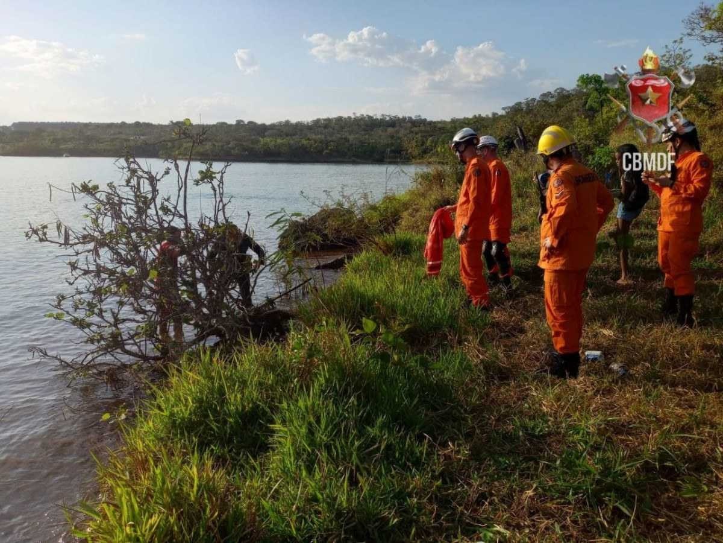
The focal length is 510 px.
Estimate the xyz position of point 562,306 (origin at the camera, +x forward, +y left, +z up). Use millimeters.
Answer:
(3838, -1520, -262)

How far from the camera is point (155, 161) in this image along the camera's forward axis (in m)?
6.05

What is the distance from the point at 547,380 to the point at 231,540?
2.58 meters

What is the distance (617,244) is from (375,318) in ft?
10.2

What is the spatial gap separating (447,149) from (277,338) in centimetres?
1054

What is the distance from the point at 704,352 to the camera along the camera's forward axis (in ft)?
13.5

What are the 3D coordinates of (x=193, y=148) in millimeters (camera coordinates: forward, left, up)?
(5258, 1739, 1277)

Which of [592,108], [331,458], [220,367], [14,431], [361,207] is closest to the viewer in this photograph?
[331,458]

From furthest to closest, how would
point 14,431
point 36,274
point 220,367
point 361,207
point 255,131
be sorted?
point 255,131 > point 361,207 > point 36,274 > point 14,431 > point 220,367

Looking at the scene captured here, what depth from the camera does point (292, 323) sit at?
5.82m

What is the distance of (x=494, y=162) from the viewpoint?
5938mm

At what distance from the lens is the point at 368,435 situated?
10.1ft

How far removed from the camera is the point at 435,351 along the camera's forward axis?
4.61 metres

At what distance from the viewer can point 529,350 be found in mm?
4461

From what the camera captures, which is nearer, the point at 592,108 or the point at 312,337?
the point at 312,337

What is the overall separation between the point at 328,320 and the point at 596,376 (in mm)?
2570

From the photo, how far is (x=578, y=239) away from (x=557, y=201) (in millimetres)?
322

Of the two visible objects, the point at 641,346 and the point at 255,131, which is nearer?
the point at 641,346

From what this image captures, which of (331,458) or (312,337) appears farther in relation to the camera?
(312,337)

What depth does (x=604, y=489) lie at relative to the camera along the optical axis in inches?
106

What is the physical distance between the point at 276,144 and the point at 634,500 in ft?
176

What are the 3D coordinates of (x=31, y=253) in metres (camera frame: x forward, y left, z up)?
(12.63, 8.21, 0.44)

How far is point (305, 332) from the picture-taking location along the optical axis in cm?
504
